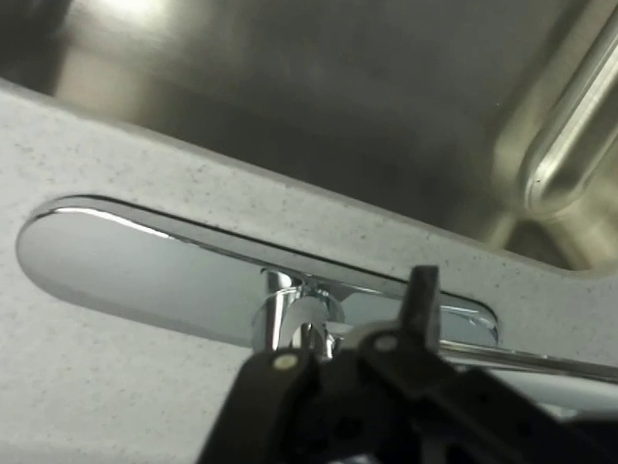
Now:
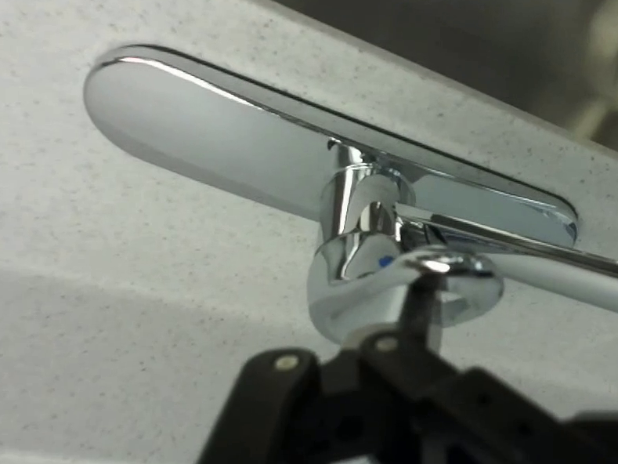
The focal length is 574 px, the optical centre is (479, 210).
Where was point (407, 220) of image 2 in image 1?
[338, 336]
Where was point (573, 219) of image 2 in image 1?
[494, 322]
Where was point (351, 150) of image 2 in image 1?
[280, 275]
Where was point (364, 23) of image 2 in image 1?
[287, 159]
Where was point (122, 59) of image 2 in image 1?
[58, 209]
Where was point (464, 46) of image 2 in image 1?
[382, 173]
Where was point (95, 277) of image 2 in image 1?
[6, 433]
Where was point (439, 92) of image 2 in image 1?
[360, 217]
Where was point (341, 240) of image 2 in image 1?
hidden
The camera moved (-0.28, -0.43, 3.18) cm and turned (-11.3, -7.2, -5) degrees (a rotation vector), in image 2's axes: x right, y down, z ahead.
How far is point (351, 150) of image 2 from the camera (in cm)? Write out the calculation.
In image 1: (280, 275)
Lens distortion: small
Corrected for the turn = (280, 275) rotated by (11.3, 7.2, 5) degrees = (358, 147)
Parallax in x = 358 - 351 = 7 px, too small to triangulate
Depth by eye ≈ 27.1 cm
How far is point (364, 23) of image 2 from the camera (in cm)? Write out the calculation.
In image 1: (287, 159)
Lens distortion: small
Corrected for the turn = (287, 159) rotated by (11.3, 7.2, 5) degrees = (369, 31)
Parallax in y = 31 - 23 = 8 px, too small to triangulate
Depth by eye ≈ 38.9 cm
